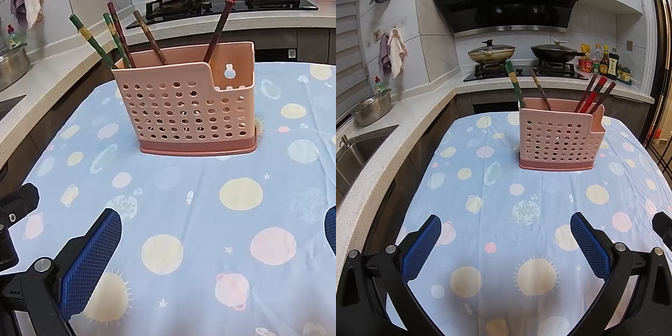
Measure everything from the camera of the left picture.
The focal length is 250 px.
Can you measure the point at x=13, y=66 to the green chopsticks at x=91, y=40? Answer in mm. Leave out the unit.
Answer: 764
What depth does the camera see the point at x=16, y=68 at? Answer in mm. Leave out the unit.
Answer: 810
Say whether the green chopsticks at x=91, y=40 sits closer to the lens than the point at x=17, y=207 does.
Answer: No.
